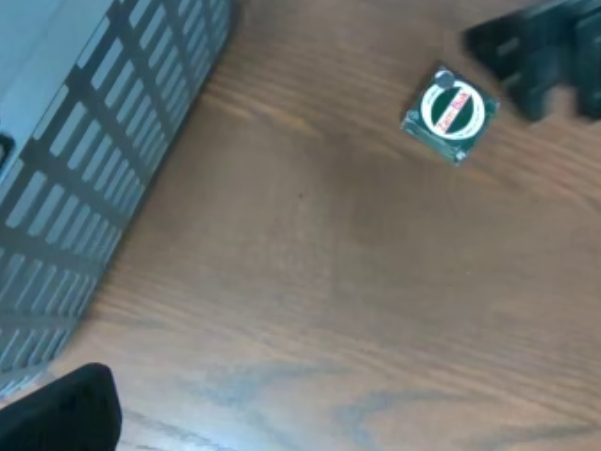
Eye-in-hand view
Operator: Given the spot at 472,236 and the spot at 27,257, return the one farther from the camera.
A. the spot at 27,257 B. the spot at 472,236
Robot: B
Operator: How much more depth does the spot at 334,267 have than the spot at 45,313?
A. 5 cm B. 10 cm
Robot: B
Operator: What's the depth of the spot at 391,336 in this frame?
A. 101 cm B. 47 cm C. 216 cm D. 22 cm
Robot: B
